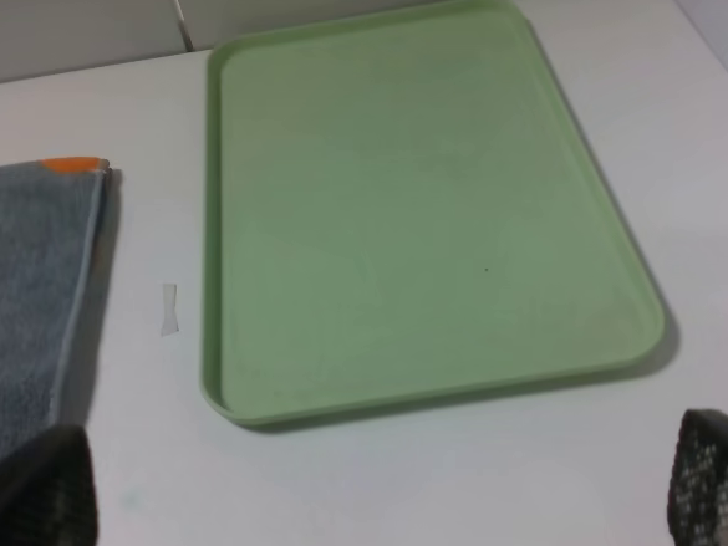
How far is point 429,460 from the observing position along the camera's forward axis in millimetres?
388

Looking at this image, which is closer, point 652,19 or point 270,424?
point 270,424

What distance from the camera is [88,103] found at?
0.616 metres

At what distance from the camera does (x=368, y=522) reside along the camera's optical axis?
1.219ft

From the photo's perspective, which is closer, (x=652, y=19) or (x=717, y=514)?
(x=717, y=514)

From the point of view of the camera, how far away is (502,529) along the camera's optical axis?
1.190ft

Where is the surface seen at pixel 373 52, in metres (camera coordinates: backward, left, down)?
(-0.616, -0.008, -0.179)

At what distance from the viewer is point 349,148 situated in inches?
21.51

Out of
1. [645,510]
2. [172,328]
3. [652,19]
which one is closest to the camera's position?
[645,510]

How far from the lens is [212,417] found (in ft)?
1.375

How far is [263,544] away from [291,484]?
0.107 feet

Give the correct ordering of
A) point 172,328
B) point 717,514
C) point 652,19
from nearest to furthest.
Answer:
point 717,514 < point 172,328 < point 652,19

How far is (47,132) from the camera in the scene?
59.9 centimetres

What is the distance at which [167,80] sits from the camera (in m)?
0.625

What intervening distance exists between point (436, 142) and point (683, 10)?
0.238 meters

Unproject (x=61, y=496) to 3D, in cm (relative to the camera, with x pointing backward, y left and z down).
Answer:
(-10.7, 4.3, 3.2)

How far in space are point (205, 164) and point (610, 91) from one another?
297mm

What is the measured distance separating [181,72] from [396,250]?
0.900 ft

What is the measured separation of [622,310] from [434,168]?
0.164 m

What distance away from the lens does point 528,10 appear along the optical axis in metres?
0.629

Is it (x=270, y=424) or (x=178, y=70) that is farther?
(x=178, y=70)

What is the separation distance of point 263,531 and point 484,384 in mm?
139

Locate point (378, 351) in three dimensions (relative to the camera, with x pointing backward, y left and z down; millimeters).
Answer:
(-433, -9, 45)
